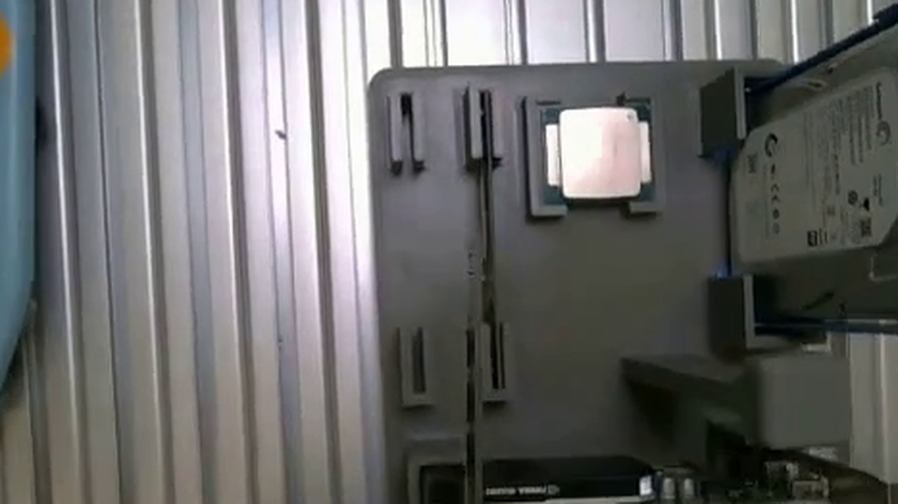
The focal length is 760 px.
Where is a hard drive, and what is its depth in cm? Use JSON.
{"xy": [850, 168], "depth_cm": 27.4}
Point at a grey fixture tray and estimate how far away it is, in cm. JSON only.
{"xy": [572, 293], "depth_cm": 36.7}
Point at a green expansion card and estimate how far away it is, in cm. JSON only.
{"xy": [725, 481], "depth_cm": 30.7}
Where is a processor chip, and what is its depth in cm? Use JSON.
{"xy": [600, 152], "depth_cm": 35.3}
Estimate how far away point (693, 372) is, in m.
0.292
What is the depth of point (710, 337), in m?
0.369
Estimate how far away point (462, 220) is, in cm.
36.4
